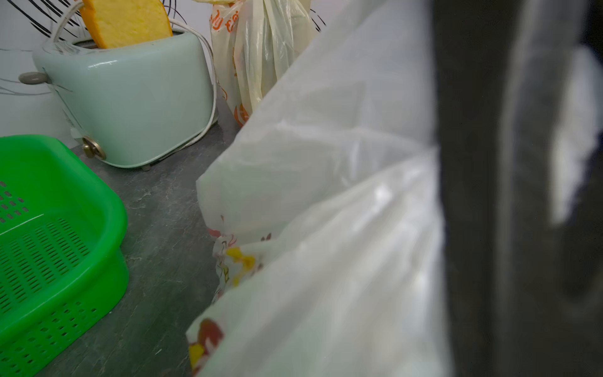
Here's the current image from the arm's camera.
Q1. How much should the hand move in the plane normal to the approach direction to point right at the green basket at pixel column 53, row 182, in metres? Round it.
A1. left: 0.33 metres, then down: 0.03 metres

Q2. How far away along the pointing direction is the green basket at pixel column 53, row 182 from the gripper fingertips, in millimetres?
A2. approximately 194 millimetres

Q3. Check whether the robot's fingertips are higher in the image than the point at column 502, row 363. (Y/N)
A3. Y

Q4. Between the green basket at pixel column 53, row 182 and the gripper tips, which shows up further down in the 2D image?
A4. the gripper tips

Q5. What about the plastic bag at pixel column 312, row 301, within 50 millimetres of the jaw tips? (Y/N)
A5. Y

